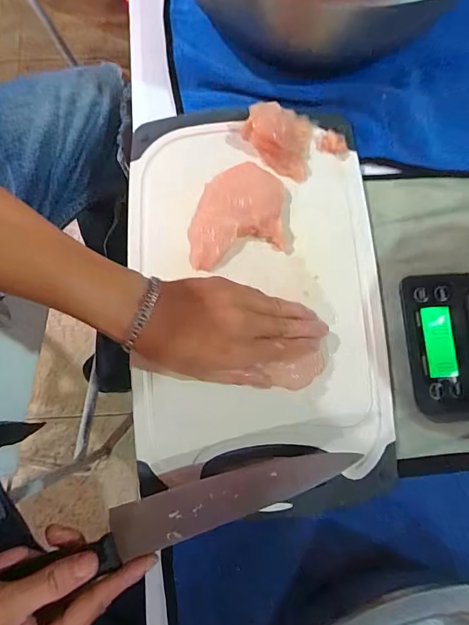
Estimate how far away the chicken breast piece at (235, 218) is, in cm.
37.4
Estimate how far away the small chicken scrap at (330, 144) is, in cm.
39.3
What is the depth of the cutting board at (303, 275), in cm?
36.0
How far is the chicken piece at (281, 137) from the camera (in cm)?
38.3
